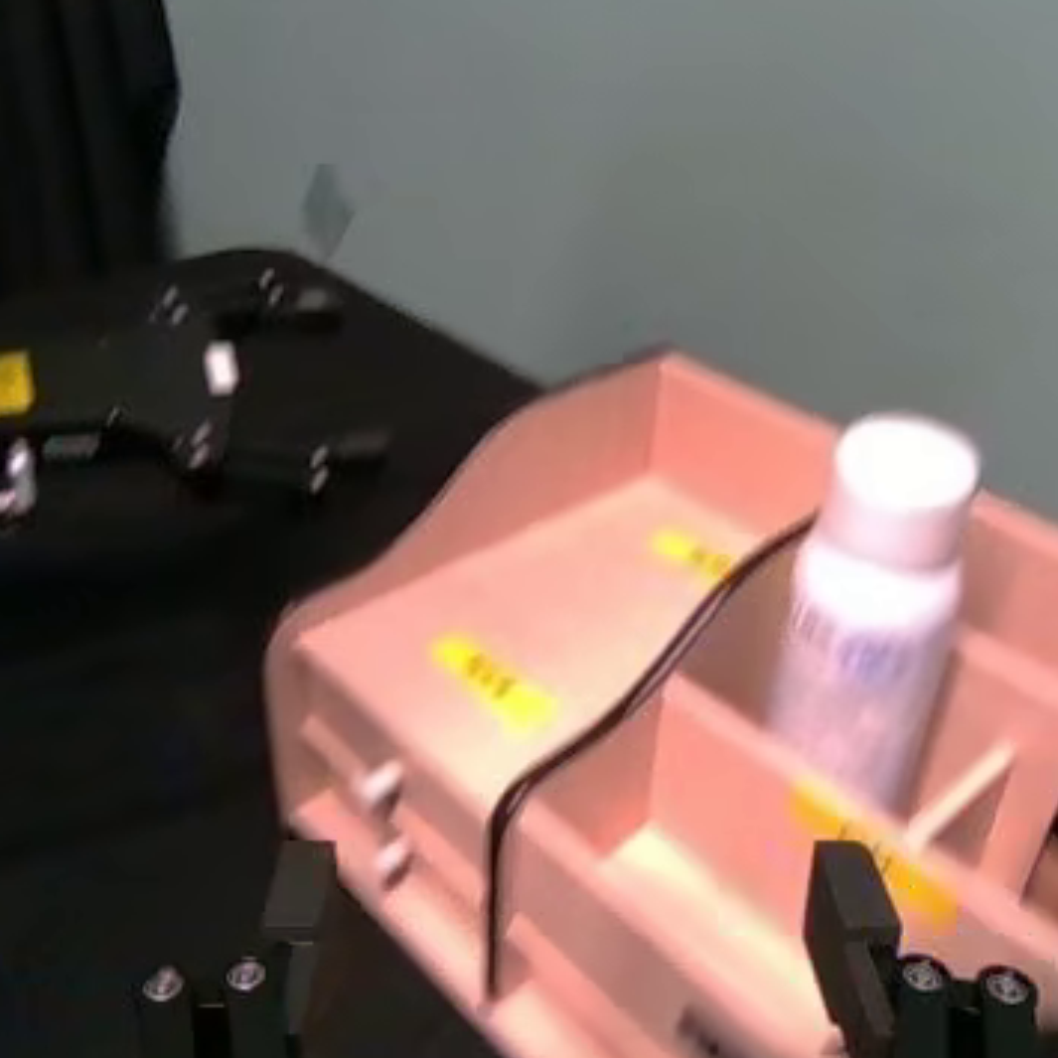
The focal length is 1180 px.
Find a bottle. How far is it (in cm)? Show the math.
Pixel: (874, 579)
Edge pixels: (841, 786), (908, 416)
Span in pixels = √((908 - 841)² + (786 - 416)²) = 376 px
Physical span ≈ 10.1 cm
Distance = focal length · physical span / span in pixels = 1180 · 10.1 / 376 = 31.7 cm
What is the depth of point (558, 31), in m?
0.64
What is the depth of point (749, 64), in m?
0.55
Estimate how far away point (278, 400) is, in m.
0.71
